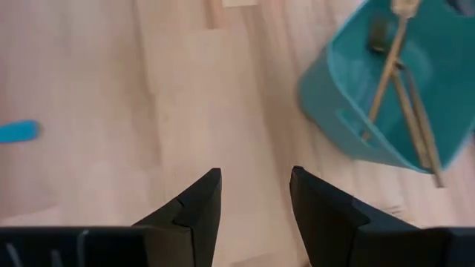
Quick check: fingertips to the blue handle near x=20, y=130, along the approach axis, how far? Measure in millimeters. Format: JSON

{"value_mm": 102}

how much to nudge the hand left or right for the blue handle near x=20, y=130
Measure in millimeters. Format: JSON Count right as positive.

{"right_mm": -201}

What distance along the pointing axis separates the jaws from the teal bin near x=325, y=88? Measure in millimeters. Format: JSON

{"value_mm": 109}

